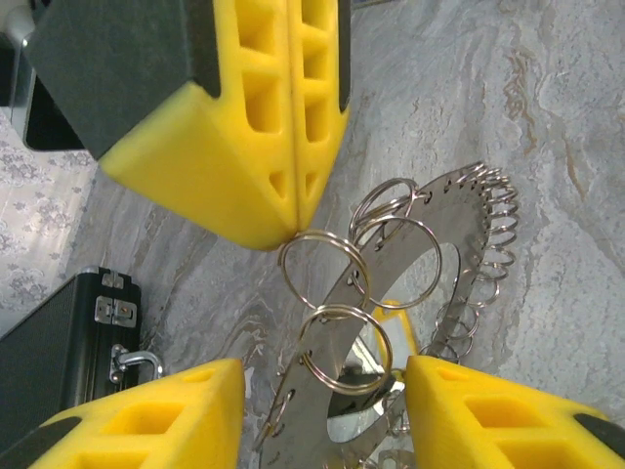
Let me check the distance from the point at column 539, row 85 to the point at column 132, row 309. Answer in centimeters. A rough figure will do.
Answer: 39 centimeters
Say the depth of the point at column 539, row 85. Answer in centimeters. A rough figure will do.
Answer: 22 centimeters
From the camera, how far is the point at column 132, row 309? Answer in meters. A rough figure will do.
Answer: 0.39 meters
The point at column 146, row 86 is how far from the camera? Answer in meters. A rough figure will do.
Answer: 0.06 meters
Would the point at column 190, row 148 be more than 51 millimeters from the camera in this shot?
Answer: Yep
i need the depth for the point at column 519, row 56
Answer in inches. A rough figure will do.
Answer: 9 inches
